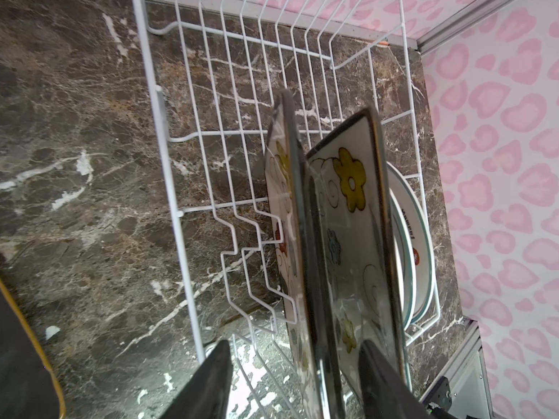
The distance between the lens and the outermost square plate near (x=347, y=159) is sixteen centimetres.
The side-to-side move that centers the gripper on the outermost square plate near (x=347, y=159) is three centimetres right.
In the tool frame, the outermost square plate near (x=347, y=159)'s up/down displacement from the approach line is five centimetres up.
